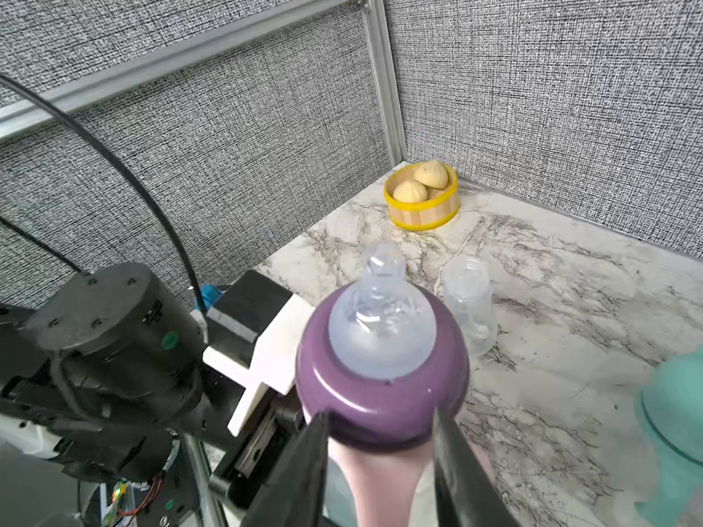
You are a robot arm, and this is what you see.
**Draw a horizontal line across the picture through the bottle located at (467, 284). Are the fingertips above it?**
no

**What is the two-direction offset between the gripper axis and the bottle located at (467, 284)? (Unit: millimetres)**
right: 102, then down: 98

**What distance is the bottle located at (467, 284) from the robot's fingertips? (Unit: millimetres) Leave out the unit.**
284

